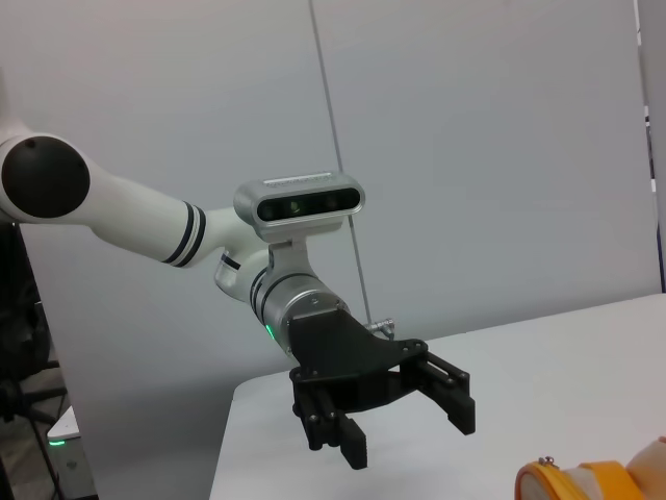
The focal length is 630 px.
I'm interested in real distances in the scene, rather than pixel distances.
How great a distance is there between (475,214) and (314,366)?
0.484m

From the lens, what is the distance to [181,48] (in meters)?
0.775

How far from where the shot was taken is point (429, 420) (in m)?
0.628

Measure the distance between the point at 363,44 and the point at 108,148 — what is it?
34.4cm

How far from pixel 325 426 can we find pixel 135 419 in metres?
0.564

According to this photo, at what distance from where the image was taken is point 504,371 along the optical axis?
0.709 m

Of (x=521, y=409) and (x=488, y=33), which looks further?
(x=488, y=33)

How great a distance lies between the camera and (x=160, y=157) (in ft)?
2.624

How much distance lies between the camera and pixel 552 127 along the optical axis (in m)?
0.825

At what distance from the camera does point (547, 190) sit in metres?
0.842

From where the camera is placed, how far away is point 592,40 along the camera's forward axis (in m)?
0.804

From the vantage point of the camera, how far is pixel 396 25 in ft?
2.578

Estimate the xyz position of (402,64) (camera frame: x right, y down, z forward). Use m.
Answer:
(0.078, -0.236, 0.796)

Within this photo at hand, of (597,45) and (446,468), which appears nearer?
(446,468)

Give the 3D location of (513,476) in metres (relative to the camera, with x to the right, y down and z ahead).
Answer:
(0.140, 0.181, 0.512)

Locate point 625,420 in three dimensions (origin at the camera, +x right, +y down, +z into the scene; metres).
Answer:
(0.253, 0.149, 0.563)

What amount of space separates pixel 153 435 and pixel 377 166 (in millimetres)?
478

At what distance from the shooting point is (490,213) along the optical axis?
84.4 cm

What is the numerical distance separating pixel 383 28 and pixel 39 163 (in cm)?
47.2

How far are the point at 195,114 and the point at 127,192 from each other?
29.9 centimetres
